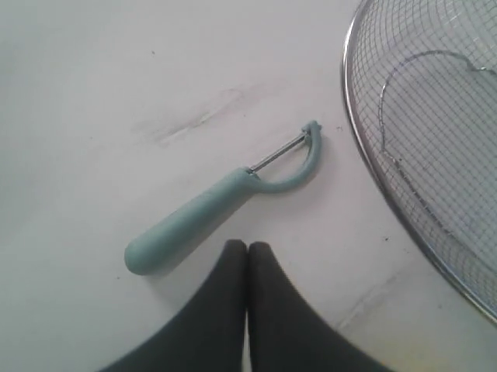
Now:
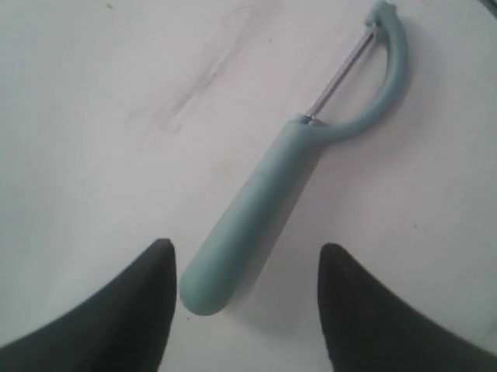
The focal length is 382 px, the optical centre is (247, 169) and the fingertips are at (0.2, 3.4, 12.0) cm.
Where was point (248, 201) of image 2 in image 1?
[197, 206]
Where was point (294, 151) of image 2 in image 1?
[236, 187]
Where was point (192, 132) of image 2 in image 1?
[174, 151]
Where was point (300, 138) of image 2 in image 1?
[242, 180]
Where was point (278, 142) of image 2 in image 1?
[228, 178]
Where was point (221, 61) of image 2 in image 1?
[210, 115]
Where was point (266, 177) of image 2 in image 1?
[214, 195]
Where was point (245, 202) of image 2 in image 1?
[195, 206]
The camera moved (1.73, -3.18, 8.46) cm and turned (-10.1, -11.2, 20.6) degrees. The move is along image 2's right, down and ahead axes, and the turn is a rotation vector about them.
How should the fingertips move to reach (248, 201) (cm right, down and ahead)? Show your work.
Same point in image 1: (197, 206)
Lens distortion: small
With the camera's turn undone = (197, 206) rotated by (10.1, 11.2, -20.6) degrees = (275, 142)
Disparity in y = 142 - 201 = -59 px
Pixels from centre = 142 - 169 = -27 px
Depth = (focal length * move down - pixels from centre * move ahead) / disparity = (382 * (-3.18) - (-27) * 8.46) / (-59) = (-1214.76 - (-228.42)) / (-59) = -986.34 / (-59) = 16.7 cm
Right of the camera = (x - centre x) * depth / focal length = (248 - 247) * 16.7 / 382 = 0.0 cm
Down from the camera = (y - centre y) * depth / focal length = (201 - 169) * 16.7 / 382 = 1.4 cm
From the fingertips = (right, down, depth) - fingertips = (0.0, 1.4, 16.7) - (0.2, 3.4, 12.0) = (-0.2, -2.0, 4.7) cm
Is that point where the fingertips would close? no
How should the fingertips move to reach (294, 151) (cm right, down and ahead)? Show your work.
Same point in image 1: (236, 187)
Lens distortion: small
With the camera's turn undone = (236, 187) rotated by (10.1, 11.2, -20.6) degrees = (305, 110)
Disparity in y = 110 - 151 = -41 px
Pixels from centre = 110 - 169 = -59 px
Depth = (focal length * move down - pixels from centre * move ahead) / disparity = (382 * (-3.18) - (-59) * 8.46) / (-41) = (-1214.76 - (-499.14)) / (-41) = -715.62 / (-41) = 17.5 cm
Right of the camera = (x - centre x) * depth / focal length = (294 - 247) * 17.5 / 382 = 2.2 cm
Down from the camera = (y - centre y) * depth / focal length = (151 - 169) * 17.5 / 382 = -0.8 cm
From the fingertips = (right, down, depth) - fingertips = (2.2, -0.8, 17.5) - (0.2, 3.4, 12.0) = (2.0, -4.2, 5.5) cm
Is that point where the fingertips would close? no
